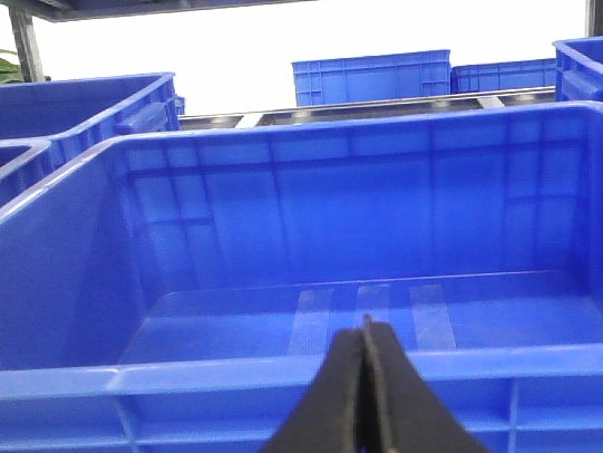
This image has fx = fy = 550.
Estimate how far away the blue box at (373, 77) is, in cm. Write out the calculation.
Actual span: about 41.9 cm
Edges: (295, 84), (450, 71)
Apparent span = sqrt((450 - 295)^2 + (84 - 71)^2) = 156 px
Depth = focal length * actual span / apparent span = 550 * 41.9 / 156 = 147.7 cm
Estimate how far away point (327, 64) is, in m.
1.48
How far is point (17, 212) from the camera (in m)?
0.35
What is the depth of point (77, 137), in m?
0.52
